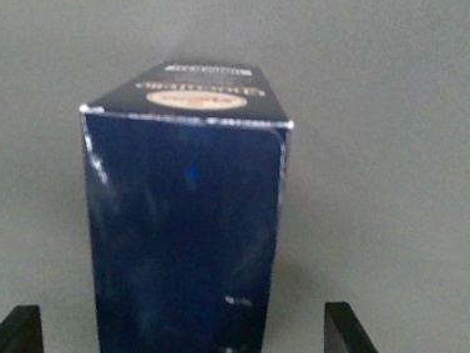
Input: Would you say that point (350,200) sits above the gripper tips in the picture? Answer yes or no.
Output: yes
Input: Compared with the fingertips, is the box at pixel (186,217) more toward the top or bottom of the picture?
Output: top
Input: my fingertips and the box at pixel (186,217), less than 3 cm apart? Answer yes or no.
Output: no
